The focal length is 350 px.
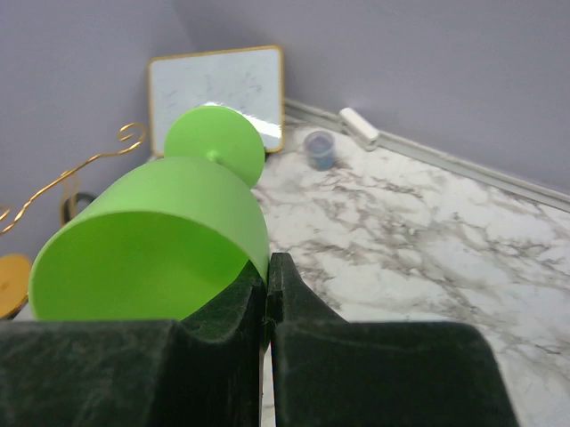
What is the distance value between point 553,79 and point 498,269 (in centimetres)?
28.5

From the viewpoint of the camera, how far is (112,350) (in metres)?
0.03

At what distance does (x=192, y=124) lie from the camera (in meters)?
0.24

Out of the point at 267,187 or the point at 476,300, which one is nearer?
the point at 476,300

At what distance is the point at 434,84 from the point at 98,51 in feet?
2.03

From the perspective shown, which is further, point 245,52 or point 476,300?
point 245,52

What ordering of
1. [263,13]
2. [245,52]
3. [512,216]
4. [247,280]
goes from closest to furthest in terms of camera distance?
[247,280] < [512,216] < [263,13] < [245,52]

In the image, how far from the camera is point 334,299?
0.58m

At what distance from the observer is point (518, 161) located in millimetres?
602

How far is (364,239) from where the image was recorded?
622 millimetres

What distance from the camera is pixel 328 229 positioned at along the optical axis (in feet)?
2.11

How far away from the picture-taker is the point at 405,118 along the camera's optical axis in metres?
0.67

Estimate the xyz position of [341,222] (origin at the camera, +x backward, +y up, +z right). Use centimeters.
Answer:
(-64.6, -1.4, 10.1)

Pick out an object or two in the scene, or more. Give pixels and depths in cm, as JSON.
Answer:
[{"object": "green bowl", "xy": [151, 240], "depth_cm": 16.5}, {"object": "white eraser", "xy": [358, 127], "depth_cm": 69.5}]

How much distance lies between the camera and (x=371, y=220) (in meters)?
0.64

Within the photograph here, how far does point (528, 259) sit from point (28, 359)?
26.24 inches

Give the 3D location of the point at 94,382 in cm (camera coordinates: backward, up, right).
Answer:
(-3.1, -1.5, -1.7)

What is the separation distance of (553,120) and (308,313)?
0.60m
